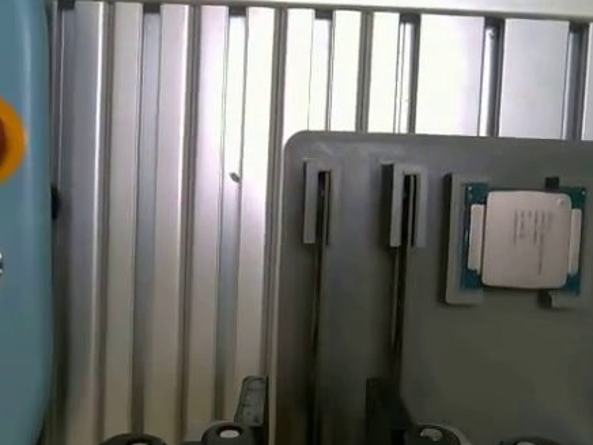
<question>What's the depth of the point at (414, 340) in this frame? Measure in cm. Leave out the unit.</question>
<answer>25.0</answer>
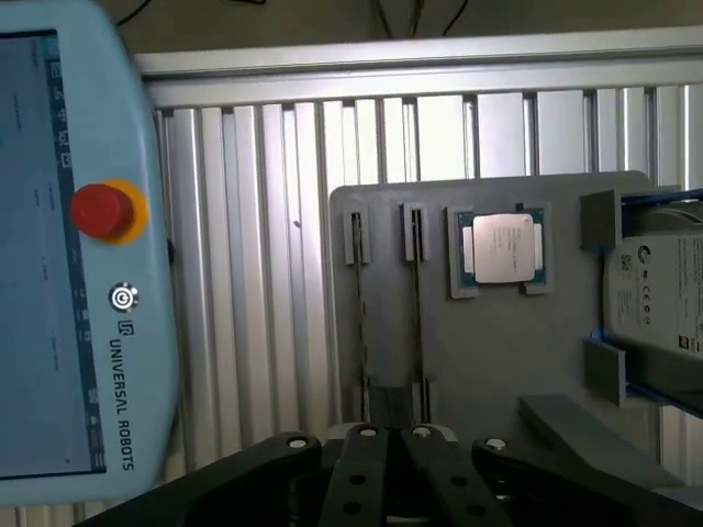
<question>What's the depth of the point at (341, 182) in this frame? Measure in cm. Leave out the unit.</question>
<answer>28.8</answer>
